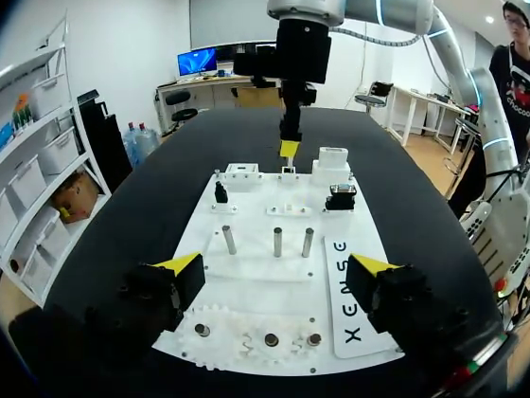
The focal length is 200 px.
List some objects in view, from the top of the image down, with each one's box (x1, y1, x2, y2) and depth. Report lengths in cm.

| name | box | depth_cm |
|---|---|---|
| computer monitor | [178, 48, 217, 77] | 239.7 |
| black chair | [354, 81, 394, 114] | 173.9 |
| black chair | [166, 90, 198, 134] | 192.4 |
| white assembly board | [153, 172, 402, 376] | 16.7 |
| metal peg | [222, 226, 237, 255] | 18.7 |
| metal peg | [302, 227, 314, 258] | 18.6 |
| metal peg | [274, 227, 282, 258] | 19.1 |
| white plastic gear | [175, 305, 245, 371] | 11.6 |
| white plastic gear | [243, 317, 301, 365] | 11.9 |

